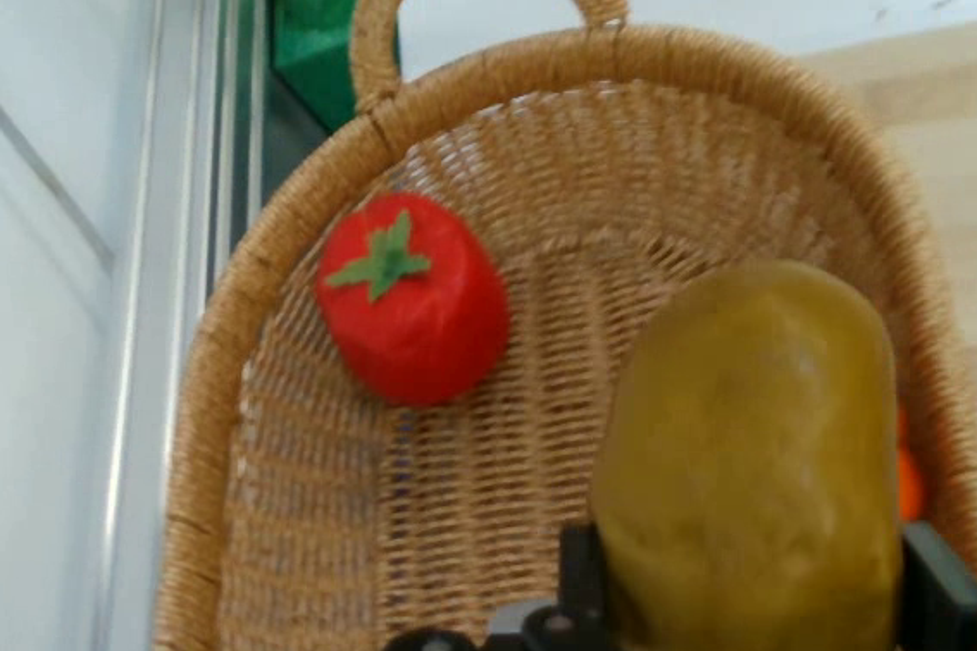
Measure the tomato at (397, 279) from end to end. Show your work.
Real size ≈ 7.8 cm
Endpoints: (353, 213), (470, 388)
Size in the image = sqrt((470 - 353)^2 + (388 - 213)^2) = 211 px
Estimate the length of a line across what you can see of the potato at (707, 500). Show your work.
Real size ≈ 5.0 cm
Endpoints: (591, 506), (898, 492)
Size in the image = sqrt((898 - 591)^2 + (506 - 492)^2) = 307 px
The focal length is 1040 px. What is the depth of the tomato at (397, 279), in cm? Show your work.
Depth = focal length * real size / size in the image = 1040 * 7.8 / 211 = 38.4 cm
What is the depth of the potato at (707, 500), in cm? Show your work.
Depth = focal length * real size / size in the image = 1040 * 5.0 / 307 = 16.9 cm
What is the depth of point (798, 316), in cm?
16.6
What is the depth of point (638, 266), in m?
0.41
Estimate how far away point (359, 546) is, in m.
0.40
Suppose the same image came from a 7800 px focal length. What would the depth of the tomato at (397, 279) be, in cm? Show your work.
Depth = focal length * real size / size in the image = 7800 * 7.8 / 211 = 288.3 cm
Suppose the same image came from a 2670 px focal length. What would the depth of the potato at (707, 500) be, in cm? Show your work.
Depth = focal length * real size / size in the image = 2670 * 5.0 / 307 = 43.5 cm
